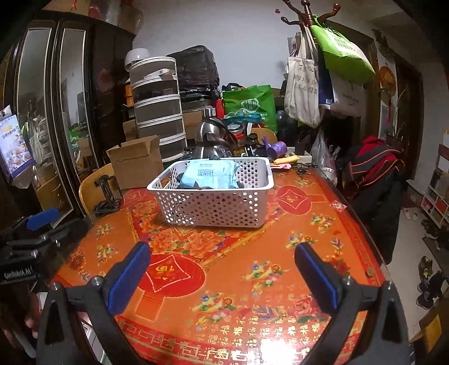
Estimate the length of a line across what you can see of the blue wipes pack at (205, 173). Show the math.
Actual span ≈ 13.8 cm
Endpoints: (182, 174), (235, 173)
Apparent span = √((235 − 182)² + (174 − 173)²) = 53 px
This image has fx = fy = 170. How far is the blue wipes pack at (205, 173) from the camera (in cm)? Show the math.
Distance = focal length × actual span ÷ apparent span = 170 × 13.8 ÷ 53 = 44.3 cm
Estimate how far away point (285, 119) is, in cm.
117.0
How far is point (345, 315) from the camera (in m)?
0.044
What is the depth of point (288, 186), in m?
0.592
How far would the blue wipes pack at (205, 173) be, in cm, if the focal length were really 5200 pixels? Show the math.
Distance = focal length × actual span ÷ apparent span = 5200 × 13.8 ÷ 53 = 1354.0 cm
